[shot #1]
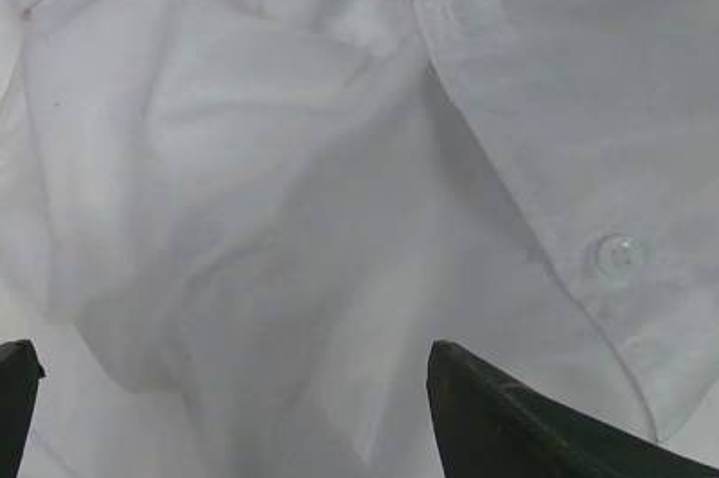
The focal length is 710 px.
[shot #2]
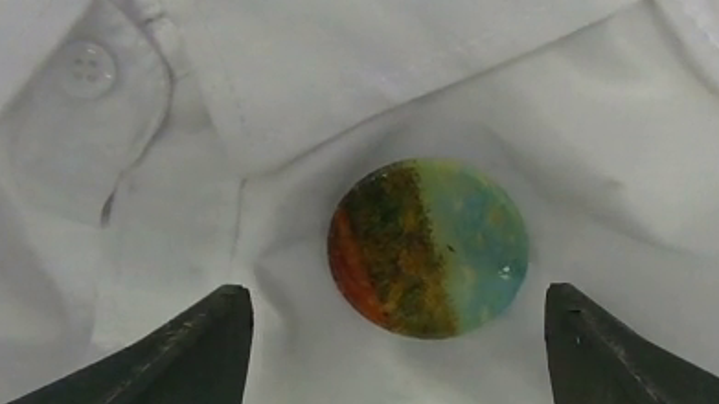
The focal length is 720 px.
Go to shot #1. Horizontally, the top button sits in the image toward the right.
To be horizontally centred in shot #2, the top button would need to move right.
